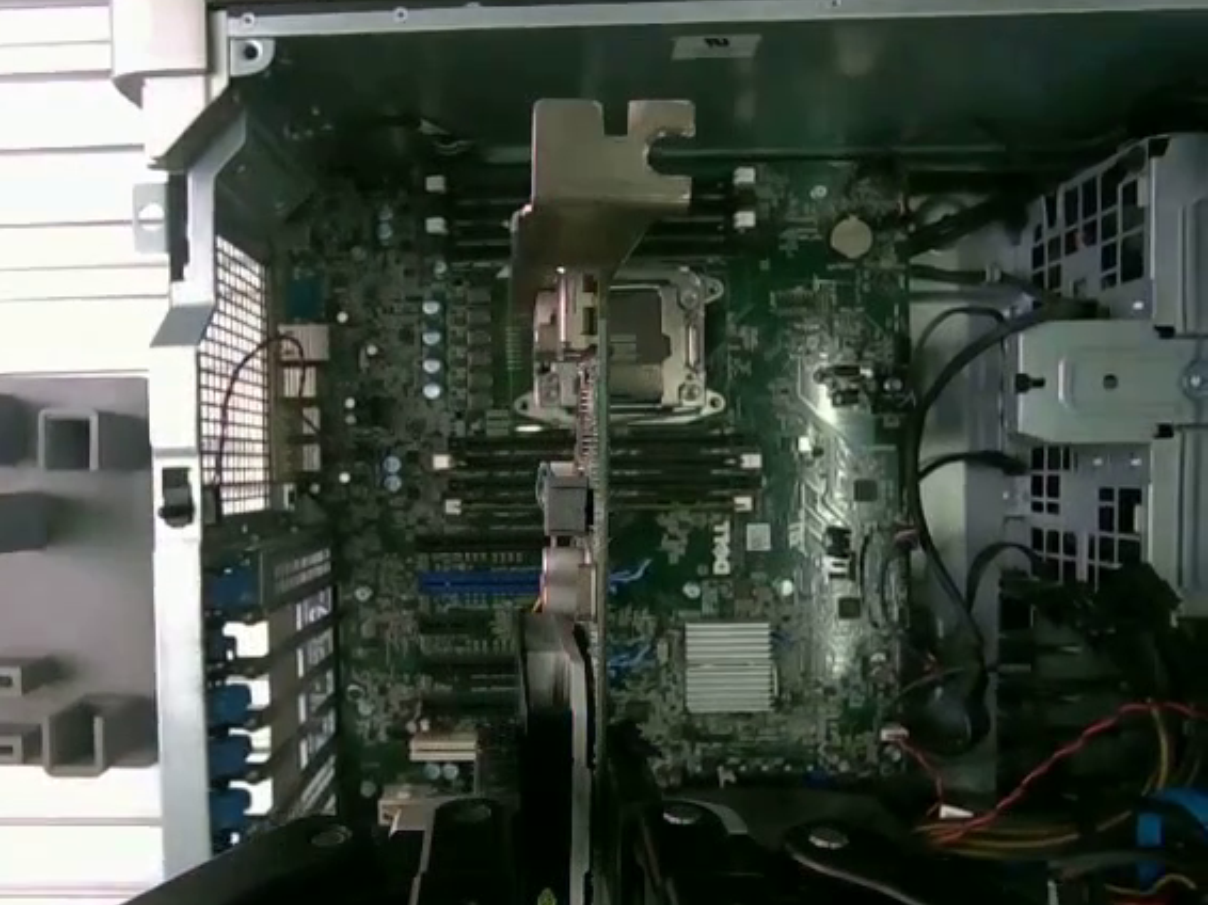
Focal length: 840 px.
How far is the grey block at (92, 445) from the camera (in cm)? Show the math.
Actual span ≈ 2.9 cm
Edges: (92, 410), (92, 470)
Apparent span = 470 - 410 = 60 px
Distance = focal length · actual span / apparent span = 840 · 2.9 / 60 = 40.6 cm
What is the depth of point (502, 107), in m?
0.355
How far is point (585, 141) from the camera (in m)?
0.122
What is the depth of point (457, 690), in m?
0.426
